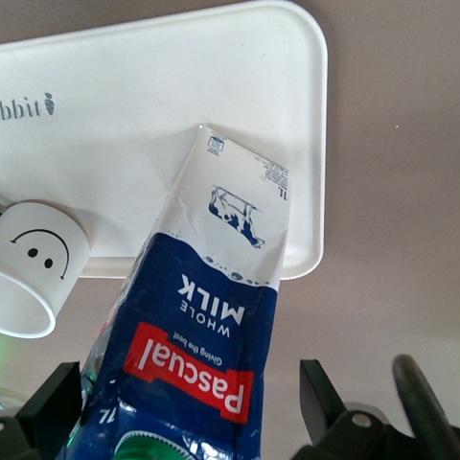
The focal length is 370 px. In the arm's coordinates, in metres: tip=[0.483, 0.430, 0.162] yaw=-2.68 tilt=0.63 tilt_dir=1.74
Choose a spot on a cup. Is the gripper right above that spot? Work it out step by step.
Cup: pixel (19, 248)
Where the gripper would land: (241, 171)
Gap right in the picture: about -0.166 m
Gap up in the picture: about -0.049 m
Picture right, in the arm's axes = (cos(yaw), sin(yaw)) = (cos(-2.68), sin(-2.68)) = (-0.895, -0.445)
Picture up, in the arm's axes = (-sin(yaw), cos(yaw)) = (0.445, -0.895)
Move = gap right * picture right + gap up * picture up = -0.166 * (-0.895, -0.445) + (-0.049) * (0.445, -0.895) = (0.127, 0.118) m
Target = tip + move = (0.483, 0.430) + (0.127, 0.118) = (0.610, 0.548) m
Length of the move = sqrt(0.127^2 + 0.118^2) = 0.173 m
Lined up (within 0.02 m)? 0.173 >= 0.02, so no
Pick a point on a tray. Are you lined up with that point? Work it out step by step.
Tray: pixel (80, 122)
Where the gripper would land: (241, 171)
Gap right in the picture: about -0.122 m
Gap up in the picture: about 0.034 m
Picture right, in the arm's axes = (cos(yaw), sin(yaw)) = (cos(-2.68), sin(-2.68)) = (-0.895, -0.445)
Picture up, in the arm's axes = (-sin(yaw), cos(yaw)) = (0.445, -0.895)
Move = gap right * picture right + gap up * picture up = -0.122 * (-0.895, -0.445) + 0.034 * (0.445, -0.895) = (0.124, 0.024) m
Target = tip + move = (0.483, 0.430) + (0.124, 0.024) = (0.607, 0.454) m
Length of the move = sqrt(0.124^2 + 0.024^2) = 0.126 m
Lined up (within 0.02 m)? 0.126 >= 0.02, so no
